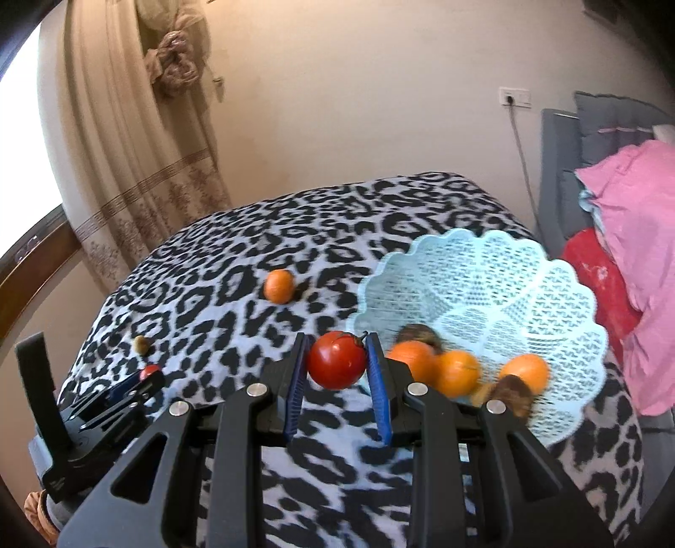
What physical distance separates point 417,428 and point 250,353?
9.02 inches

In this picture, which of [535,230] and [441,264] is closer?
[441,264]

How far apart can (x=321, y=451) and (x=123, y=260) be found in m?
0.831

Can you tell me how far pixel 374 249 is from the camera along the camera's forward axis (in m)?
0.339

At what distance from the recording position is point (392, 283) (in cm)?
23.5

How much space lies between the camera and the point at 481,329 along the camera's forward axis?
0.213 m

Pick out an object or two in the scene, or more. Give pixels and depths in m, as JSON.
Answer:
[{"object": "pale blue lattice basket", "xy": [527, 295], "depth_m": 0.206}]

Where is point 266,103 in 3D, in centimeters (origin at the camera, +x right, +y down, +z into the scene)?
(-31.9, -81.2, 99.5)

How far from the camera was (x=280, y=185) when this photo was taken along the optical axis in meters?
1.254

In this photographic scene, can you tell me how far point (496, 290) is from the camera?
230 millimetres

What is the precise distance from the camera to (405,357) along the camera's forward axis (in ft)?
0.523

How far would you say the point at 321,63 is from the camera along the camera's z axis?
33.54 inches

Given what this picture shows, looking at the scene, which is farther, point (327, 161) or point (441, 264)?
point (327, 161)

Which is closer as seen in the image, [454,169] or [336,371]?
[336,371]

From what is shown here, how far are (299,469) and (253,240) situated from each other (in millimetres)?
374

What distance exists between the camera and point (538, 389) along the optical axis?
133mm

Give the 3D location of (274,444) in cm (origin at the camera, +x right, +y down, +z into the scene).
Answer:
(-1.7, 5.0, 6.3)

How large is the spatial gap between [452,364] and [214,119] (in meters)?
1.427
